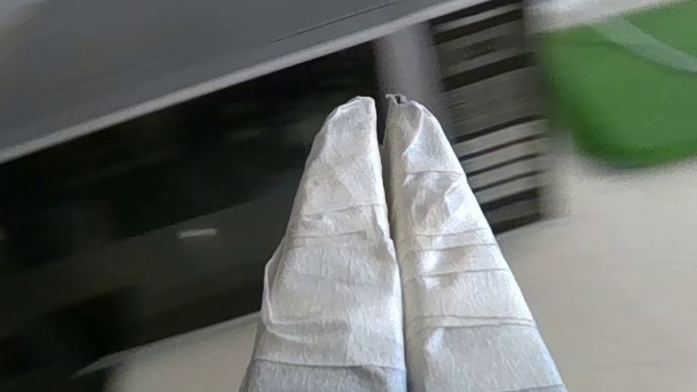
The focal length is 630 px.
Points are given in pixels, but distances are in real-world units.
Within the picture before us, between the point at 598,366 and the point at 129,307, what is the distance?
42.1 cm

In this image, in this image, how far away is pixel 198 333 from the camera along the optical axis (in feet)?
2.03

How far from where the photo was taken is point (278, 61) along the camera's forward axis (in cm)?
45.9

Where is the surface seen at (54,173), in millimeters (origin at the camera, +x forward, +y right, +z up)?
(481, -232, 18)

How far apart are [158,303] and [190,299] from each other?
0.03m

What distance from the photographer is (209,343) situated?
607mm

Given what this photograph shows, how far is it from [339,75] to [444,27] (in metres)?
0.09

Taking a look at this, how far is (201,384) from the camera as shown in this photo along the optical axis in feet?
1.89

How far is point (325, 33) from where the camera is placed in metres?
0.47

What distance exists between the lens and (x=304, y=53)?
18.08 inches

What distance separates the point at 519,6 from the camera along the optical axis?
47.1 centimetres

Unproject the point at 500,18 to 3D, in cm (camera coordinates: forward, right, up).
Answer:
(47.3, 11.5, 13.5)

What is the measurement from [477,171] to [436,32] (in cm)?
15.0

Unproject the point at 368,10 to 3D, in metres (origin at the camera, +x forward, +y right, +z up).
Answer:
(0.473, 0.015, 0.143)

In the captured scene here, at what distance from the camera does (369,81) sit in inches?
18.91

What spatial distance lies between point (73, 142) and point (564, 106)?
54.7cm

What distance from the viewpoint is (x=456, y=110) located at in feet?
1.69
